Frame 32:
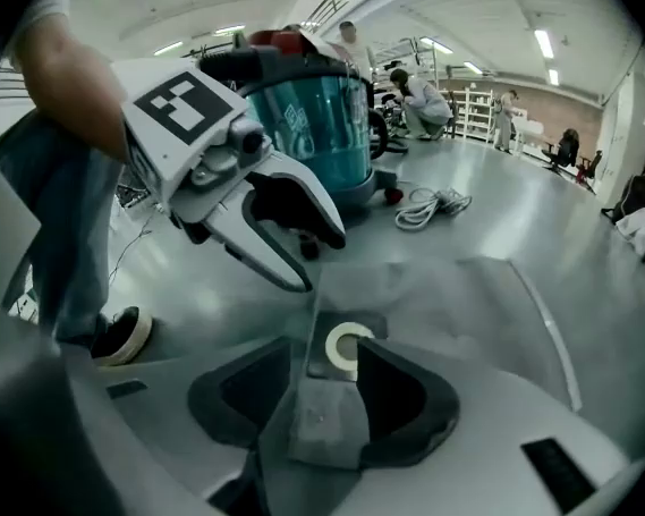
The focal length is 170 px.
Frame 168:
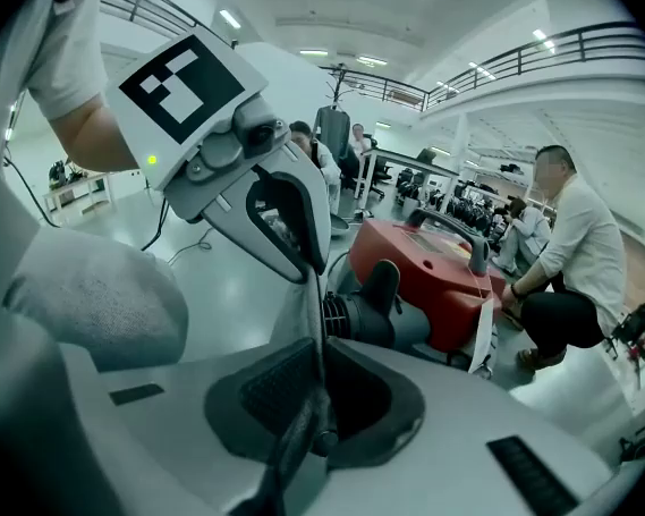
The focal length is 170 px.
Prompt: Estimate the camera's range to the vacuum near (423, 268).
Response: Approximately 15.0 cm

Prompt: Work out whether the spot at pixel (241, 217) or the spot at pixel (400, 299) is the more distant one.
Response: The spot at pixel (400, 299)

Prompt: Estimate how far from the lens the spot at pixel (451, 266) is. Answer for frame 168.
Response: Approximately 16.8 cm

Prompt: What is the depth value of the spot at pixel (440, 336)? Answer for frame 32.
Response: Approximately 19.6 cm

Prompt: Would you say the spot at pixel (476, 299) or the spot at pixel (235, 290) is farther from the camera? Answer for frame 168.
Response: The spot at pixel (235, 290)

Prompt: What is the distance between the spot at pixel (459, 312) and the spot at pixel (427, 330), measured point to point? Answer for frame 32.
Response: Approximately 6.2 cm

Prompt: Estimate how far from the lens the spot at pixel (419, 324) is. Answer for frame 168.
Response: Approximately 15.0 cm

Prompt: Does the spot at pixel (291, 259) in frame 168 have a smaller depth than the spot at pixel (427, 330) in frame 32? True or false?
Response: True

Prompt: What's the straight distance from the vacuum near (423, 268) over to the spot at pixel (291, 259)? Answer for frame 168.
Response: Approximately 12.2 cm

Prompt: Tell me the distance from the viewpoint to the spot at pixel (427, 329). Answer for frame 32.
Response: Approximately 20.7 cm

